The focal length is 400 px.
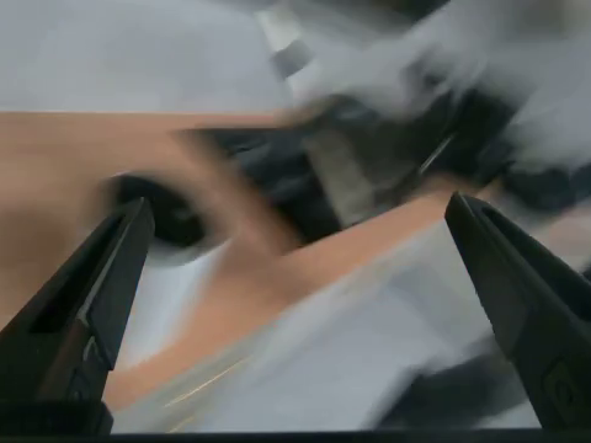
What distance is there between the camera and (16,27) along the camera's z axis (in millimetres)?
665

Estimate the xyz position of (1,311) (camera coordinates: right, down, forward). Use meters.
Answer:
(-0.355, 0.109, 0.453)

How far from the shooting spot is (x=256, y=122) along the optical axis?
1255mm

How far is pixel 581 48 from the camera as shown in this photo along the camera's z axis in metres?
1.692

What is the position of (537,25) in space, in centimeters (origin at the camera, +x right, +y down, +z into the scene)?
(105.2, -85.7, 178.7)

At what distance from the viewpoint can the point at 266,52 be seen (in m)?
1.173

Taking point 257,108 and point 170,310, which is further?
point 257,108

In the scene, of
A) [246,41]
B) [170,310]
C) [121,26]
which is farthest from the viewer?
[246,41]

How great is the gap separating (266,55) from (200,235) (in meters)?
0.912

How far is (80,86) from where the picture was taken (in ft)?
2.743

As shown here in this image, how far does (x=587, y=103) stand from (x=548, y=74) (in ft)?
0.647

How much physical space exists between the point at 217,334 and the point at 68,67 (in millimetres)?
627

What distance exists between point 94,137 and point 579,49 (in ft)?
6.218

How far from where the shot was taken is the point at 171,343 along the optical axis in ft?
1.782

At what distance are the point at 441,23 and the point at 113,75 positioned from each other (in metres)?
1.317

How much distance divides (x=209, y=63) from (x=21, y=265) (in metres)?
0.749

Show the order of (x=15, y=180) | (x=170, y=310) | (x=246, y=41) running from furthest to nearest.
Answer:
(x=246, y=41) > (x=15, y=180) > (x=170, y=310)

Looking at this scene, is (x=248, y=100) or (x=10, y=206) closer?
(x=10, y=206)

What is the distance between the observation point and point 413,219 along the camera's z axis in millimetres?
1216

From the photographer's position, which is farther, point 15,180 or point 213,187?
point 213,187

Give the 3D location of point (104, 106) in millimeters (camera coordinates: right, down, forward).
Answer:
(-455, -274, 916)

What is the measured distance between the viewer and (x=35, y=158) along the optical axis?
654 mm

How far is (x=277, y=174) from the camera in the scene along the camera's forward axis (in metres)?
1.071
